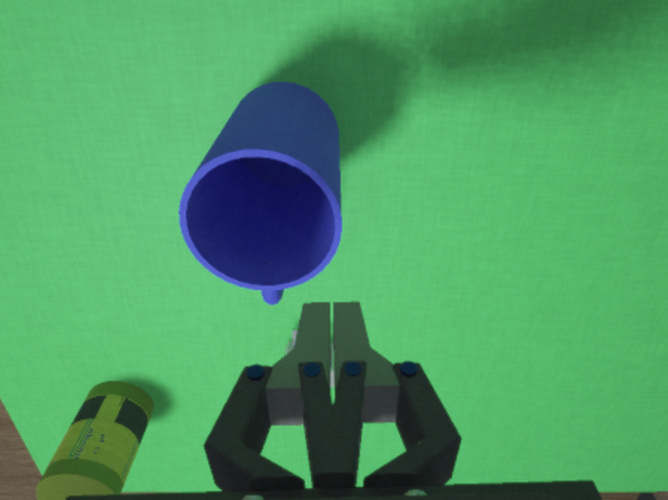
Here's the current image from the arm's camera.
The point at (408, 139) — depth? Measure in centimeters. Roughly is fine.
approximately 30 centimeters
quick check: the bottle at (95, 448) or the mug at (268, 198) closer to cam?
the mug
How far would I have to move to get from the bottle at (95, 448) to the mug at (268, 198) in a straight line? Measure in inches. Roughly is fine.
approximately 10 inches
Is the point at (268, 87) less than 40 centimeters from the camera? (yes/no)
yes
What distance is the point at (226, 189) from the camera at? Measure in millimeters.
approximately 261 millimeters
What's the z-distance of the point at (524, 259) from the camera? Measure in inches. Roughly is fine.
approximately 14 inches
